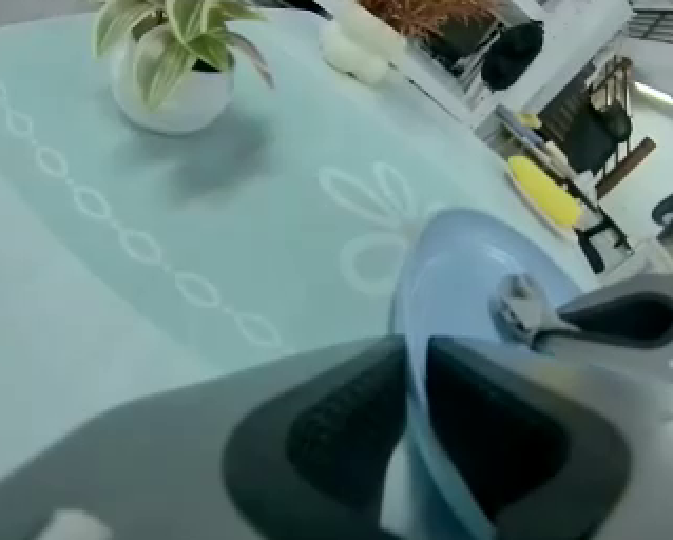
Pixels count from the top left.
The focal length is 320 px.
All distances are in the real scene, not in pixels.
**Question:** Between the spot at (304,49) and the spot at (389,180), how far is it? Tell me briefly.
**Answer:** Around 212 millimetres.

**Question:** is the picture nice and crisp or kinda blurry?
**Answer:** kinda blurry and soft

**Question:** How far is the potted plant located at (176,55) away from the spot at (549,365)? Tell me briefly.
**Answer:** Somewhere around 158 millimetres.

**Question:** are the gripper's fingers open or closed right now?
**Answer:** almost fully closed

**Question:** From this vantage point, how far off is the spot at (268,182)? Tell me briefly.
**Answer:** Maybe 178 millimetres.

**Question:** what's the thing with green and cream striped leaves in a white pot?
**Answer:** a potted plant

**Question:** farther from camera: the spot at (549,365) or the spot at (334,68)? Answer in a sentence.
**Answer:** The spot at (334,68) lies farther out.

